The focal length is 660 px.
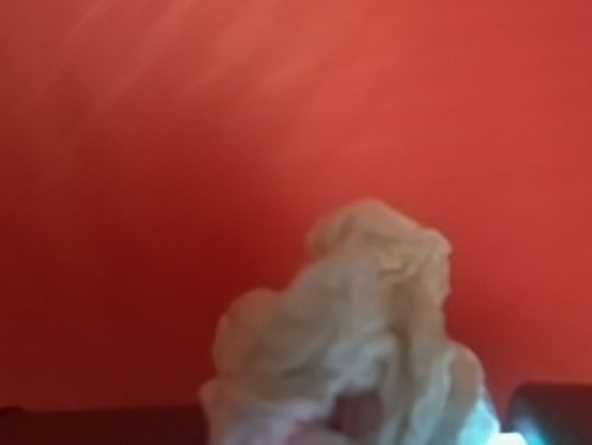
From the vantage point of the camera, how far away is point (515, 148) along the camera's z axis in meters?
0.109

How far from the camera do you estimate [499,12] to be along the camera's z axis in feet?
0.346

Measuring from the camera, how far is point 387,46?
0.107 m

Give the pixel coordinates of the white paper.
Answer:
(345, 422)

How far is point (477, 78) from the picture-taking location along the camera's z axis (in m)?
0.107
